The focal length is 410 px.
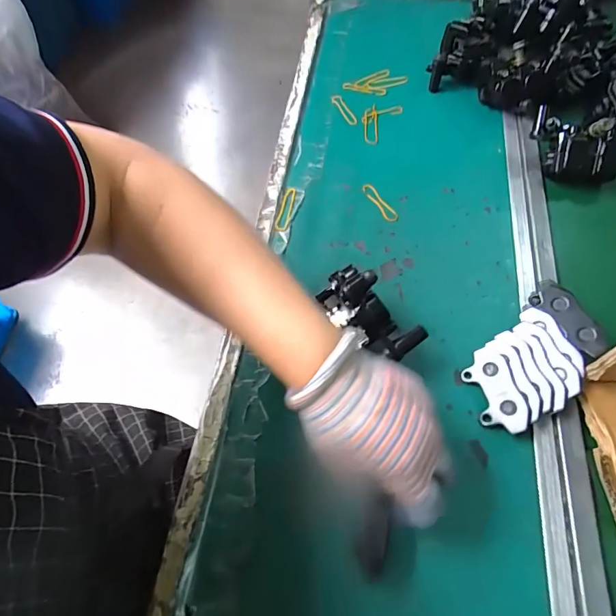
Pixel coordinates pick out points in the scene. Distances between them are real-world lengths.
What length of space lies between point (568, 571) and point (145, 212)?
0.390 meters

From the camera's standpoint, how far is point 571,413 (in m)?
0.352

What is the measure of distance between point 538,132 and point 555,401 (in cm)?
32.1

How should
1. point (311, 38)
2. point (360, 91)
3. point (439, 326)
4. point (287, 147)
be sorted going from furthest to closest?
point (311, 38)
point (360, 91)
point (287, 147)
point (439, 326)

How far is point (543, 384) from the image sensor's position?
0.352m

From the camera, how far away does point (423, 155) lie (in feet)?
1.698

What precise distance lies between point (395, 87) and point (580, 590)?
1.970ft

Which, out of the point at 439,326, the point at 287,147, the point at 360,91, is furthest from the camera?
the point at 360,91

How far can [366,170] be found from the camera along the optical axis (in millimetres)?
499

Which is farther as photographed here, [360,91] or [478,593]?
[360,91]

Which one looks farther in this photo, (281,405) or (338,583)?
(281,405)

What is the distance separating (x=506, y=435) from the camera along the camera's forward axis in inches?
13.65

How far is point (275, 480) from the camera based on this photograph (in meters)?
0.335

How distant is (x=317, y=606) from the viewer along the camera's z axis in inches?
11.73

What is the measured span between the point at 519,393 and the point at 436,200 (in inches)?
9.58

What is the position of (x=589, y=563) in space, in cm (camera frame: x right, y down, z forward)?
(21.1, 19.1, 30.9)

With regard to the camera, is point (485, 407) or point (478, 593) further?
point (485, 407)

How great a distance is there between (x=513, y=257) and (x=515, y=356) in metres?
0.127

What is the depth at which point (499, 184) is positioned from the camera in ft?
1.622

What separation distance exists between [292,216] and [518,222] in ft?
0.832

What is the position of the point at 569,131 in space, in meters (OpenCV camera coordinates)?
(0.299, -0.202, 0.473)

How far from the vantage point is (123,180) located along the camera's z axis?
24.5 centimetres

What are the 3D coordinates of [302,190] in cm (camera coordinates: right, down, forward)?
(-0.7, -13.9, 48.7)
